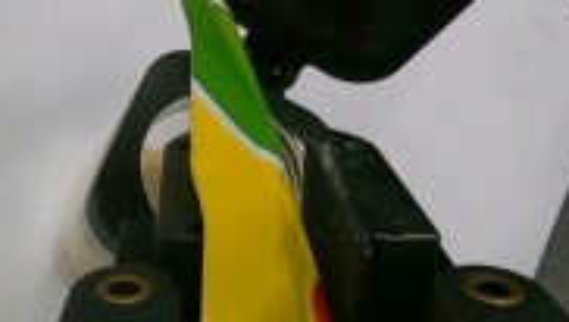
Operator: From where this photo was taken, how far away is the spot at pixel (367, 298)?
Robot: 8.2 cm
Operator: I need to know which of the spot at pixel (170, 45) and the spot at pixel (401, 261) is farther from the camera.
Robot: the spot at pixel (170, 45)
Operator: How far from the camera would you say the spot at pixel (529, 267) is?
Robot: 37.1 cm
Operator: i need the depth for the spot at pixel (7, 292)
Robot: 24.8 cm
Operator: The spot at pixel (139, 117) is how far from the camera?
Robot: 21.1 cm
Operator: How far does the camera sit from the spot at pixel (561, 279)?
Robot: 128.6 cm
